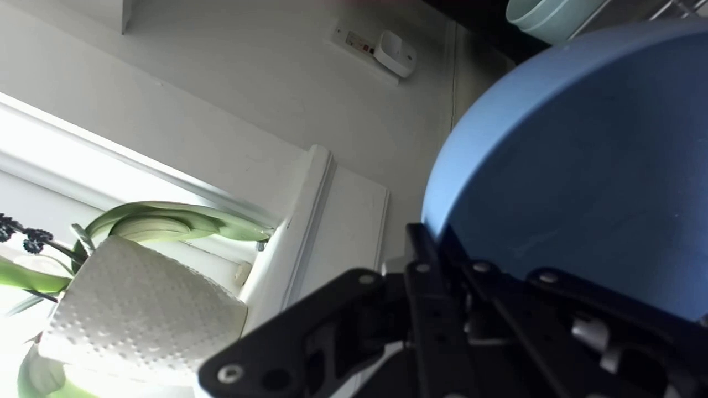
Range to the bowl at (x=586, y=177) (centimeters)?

18.4 cm or so.

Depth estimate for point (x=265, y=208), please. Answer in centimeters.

35.6 cm.

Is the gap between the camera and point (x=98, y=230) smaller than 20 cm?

No

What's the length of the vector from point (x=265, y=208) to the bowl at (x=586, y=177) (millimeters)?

approx 253 mm

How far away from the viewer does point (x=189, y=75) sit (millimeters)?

Somewhere near 415 mm.

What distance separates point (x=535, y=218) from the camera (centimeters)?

That's 19.3 cm.

